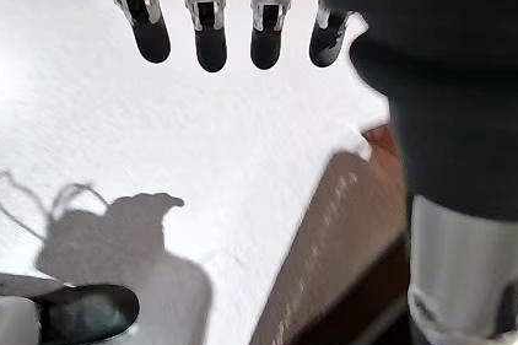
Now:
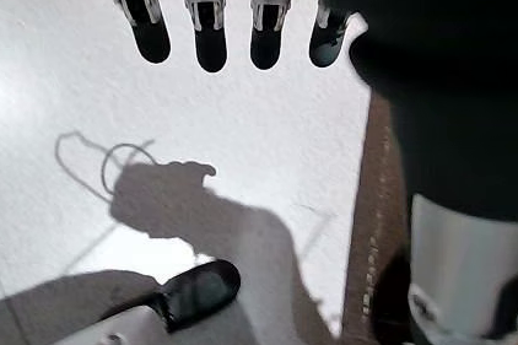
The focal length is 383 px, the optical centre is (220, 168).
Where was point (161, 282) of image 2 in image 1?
[54, 291]
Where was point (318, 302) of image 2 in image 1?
out of view
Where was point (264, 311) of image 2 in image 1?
out of view
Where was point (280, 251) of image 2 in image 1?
[191, 293]
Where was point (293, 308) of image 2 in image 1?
out of view
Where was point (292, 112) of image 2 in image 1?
[246, 159]
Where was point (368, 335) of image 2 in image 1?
out of view
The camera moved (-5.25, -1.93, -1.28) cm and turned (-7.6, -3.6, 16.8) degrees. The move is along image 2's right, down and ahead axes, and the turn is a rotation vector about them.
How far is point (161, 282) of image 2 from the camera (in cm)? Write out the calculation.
In image 1: (54, 291)
Lens distortion: small
With the camera's turn undone = (54, 291) rotated by (7.6, 3.6, -16.8) degrees = (120, 272)
Disparity in x = 120 - 161 = -41 px
Pixels from centre = 120 - 220 = -100 px
Depth = (focal length × move right - pixels from centre × move ahead) / disparity = (383 × (-5.25) - (-100) × (-1.28)) / (-41) = (-2010.75 - 128) / (-41) = -2138.75 / (-41) = 52.2 cm
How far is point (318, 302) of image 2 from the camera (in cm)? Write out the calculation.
In image 1: out of view, so can't triangulate
Estimated depth ≈ 54.6 cm
